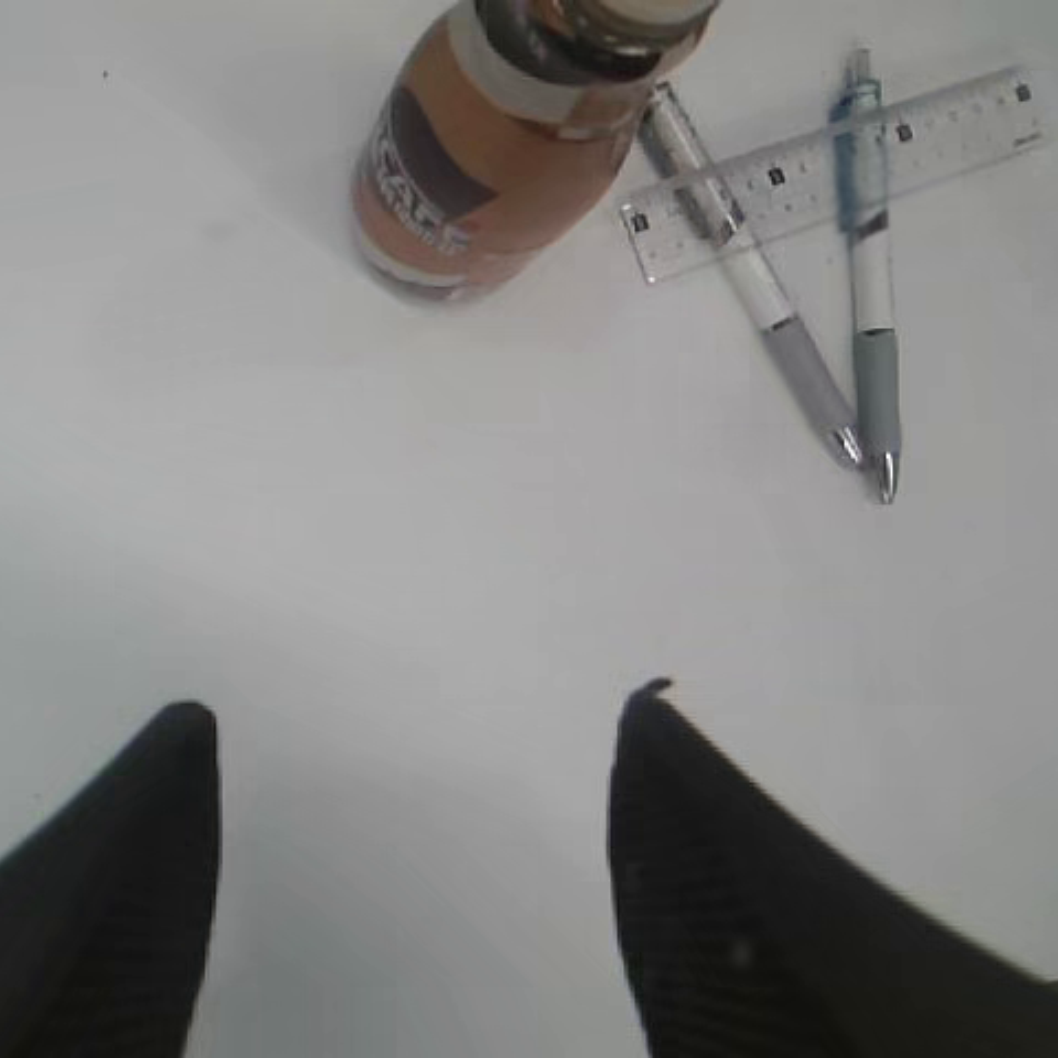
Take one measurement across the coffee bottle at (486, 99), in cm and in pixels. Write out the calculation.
True size ≈ 5.4 cm
Endpoints: (413, 54), (614, 178)
Size in pixels = √((614 - 413)² + (178 - 54)²) = 236 px
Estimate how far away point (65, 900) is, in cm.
7.9
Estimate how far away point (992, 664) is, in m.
0.36
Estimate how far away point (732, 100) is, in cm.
35.7
